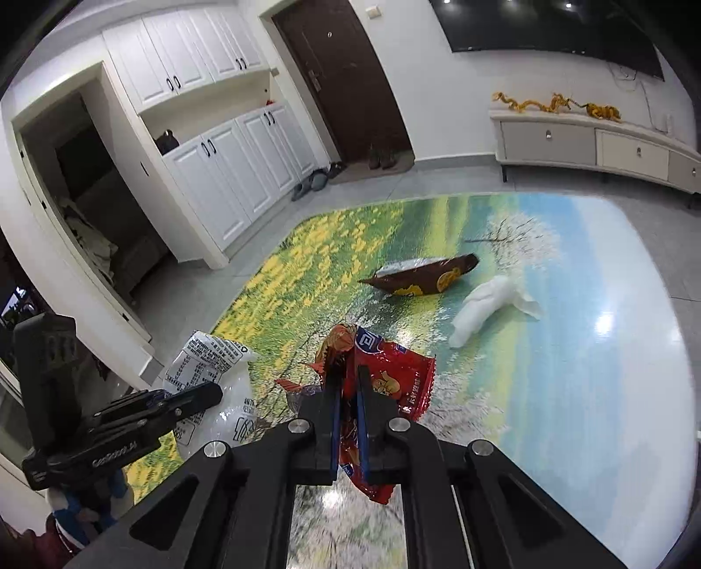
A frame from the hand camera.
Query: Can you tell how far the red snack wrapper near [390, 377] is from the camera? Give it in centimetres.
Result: 12 centimetres
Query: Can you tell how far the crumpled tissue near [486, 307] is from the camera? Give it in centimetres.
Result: 19 centimetres
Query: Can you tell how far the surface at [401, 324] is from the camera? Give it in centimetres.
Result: 25 centimetres
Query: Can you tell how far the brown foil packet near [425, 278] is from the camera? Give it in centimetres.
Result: 25 centimetres
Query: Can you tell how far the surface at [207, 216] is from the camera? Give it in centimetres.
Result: 165 centimetres
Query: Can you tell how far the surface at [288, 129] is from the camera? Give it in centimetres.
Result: 213 centimetres
